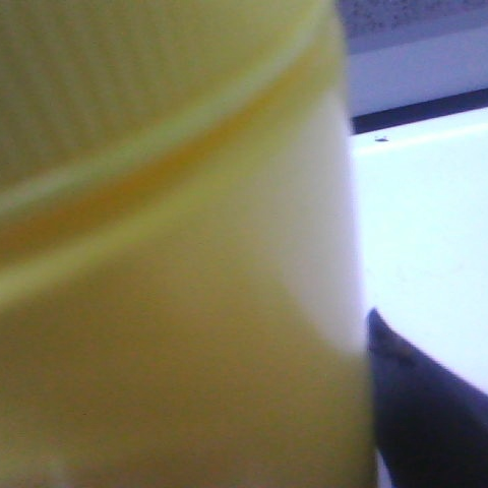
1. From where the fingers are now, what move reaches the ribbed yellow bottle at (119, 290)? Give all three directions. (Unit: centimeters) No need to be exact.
2 to the left, then 2 up, then 1 forward
